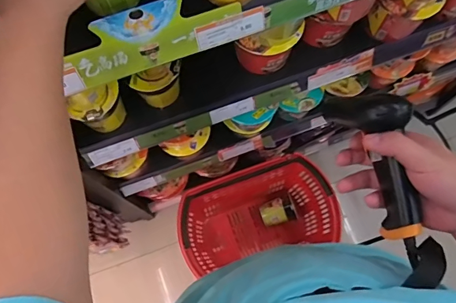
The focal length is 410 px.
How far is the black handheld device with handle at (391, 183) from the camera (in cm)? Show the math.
Opposite edges: (344, 97), (436, 288)
Actual size: about 21.8 cm
Size in the image = sqrt((436 - 344)^2 + (288 - 97)^2) = 212 px
Depth = focal length * actual size / size in the image = 410 * 21.8 / 212 = 42.2 cm
